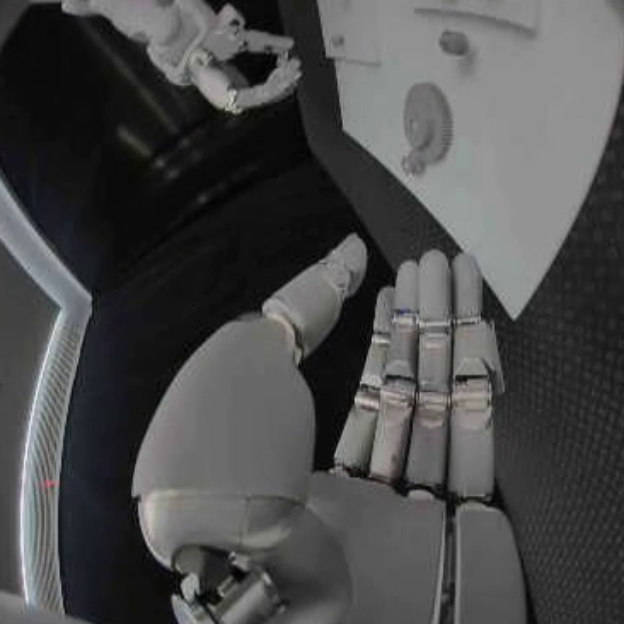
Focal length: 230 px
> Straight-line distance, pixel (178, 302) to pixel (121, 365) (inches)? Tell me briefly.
Straight-line distance, pixel (178, 302) to pixel (121, 365): 15.4 in.
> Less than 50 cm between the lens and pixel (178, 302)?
No.
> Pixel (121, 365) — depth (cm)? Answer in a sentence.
From the viewpoint of this photo, pixel (121, 365) is 89.5 cm away.
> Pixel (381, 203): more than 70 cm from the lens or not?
No.
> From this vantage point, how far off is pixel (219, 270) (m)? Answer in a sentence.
The camera sees pixel (219, 270) at a depth of 1.031 m.
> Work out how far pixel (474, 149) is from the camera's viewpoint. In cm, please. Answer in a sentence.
The range from the camera to pixel (474, 149) is 13.7 cm.
